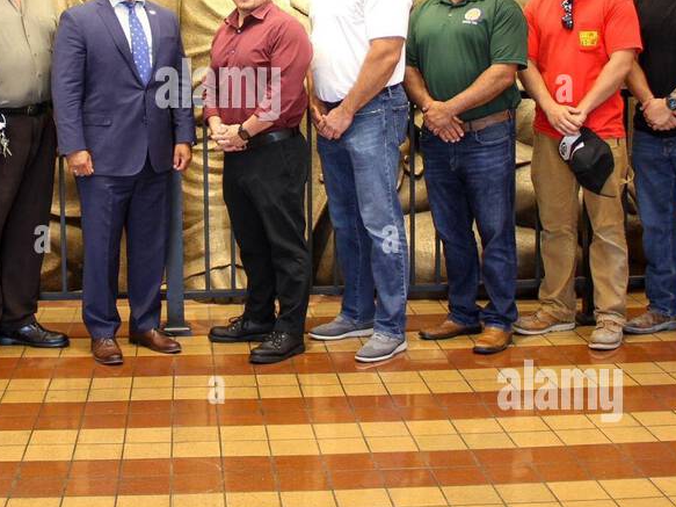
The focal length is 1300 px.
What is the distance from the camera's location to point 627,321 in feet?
18.1

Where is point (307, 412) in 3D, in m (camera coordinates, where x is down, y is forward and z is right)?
(0.53, 4.45, -0.10)

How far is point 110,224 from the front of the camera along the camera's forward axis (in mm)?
4965

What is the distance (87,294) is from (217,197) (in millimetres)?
1649

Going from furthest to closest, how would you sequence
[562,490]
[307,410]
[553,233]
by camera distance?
[553,233], [307,410], [562,490]

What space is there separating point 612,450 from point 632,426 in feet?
0.85

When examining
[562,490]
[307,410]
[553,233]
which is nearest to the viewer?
[562,490]

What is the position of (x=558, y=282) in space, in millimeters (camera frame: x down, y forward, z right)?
(112, 5438, 889)

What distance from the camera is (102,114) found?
4.86 metres

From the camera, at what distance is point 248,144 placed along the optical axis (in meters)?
4.89

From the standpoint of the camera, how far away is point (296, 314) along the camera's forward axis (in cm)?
504

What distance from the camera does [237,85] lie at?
4.84 m

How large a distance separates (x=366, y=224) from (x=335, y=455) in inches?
45.6

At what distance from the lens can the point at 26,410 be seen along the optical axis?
4438 millimetres

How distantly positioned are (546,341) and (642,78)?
111cm

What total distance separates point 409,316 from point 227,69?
1474 mm

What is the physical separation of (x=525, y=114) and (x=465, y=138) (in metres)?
2.26

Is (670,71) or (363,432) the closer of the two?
(363,432)

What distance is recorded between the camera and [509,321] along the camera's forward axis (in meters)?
5.30

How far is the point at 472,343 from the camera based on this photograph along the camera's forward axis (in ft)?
17.2

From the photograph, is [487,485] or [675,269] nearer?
[487,485]

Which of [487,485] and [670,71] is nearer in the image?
[487,485]

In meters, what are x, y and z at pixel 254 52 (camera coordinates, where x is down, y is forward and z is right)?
(-0.75, 4.82, -0.31)
